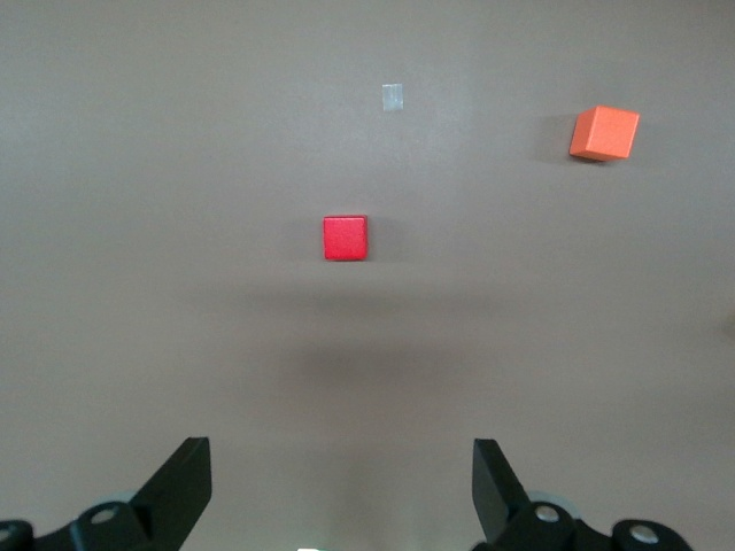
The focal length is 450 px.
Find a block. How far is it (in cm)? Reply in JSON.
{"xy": [603, 137], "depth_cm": 48.4}
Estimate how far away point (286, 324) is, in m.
0.589
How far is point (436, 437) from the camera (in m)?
0.617
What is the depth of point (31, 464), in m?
0.643
